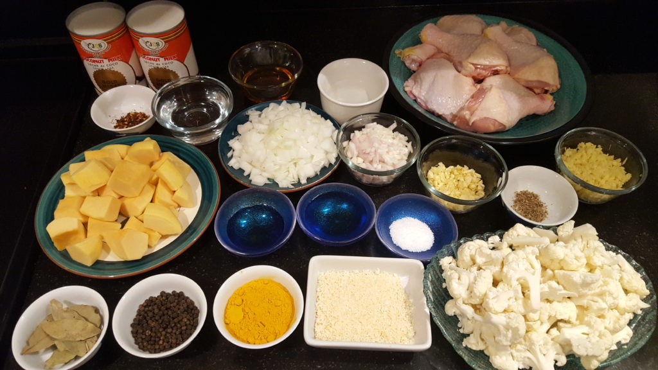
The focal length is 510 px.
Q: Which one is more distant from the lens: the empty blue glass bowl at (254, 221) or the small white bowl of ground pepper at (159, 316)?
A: The empty blue glass bowl
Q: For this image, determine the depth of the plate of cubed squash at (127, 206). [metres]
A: 0.53 metres
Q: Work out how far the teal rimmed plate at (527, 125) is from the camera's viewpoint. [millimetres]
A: 610 millimetres
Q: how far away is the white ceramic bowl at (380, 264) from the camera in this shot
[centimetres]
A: 52 centimetres
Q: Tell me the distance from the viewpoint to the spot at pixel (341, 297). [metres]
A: 0.50 metres
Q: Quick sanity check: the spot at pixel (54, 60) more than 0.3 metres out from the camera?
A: Yes
